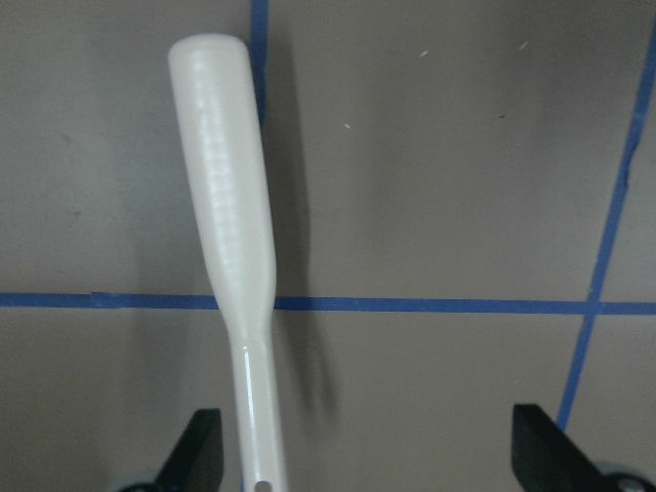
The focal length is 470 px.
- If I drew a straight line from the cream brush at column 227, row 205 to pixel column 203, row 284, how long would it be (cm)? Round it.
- 9 cm
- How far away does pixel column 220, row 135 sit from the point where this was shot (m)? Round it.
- 0.23 m
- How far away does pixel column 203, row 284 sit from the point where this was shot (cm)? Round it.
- 31 cm
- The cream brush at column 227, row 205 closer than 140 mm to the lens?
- no
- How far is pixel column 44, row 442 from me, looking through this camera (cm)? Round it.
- 33 cm
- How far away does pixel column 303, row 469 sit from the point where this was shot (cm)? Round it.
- 36 cm
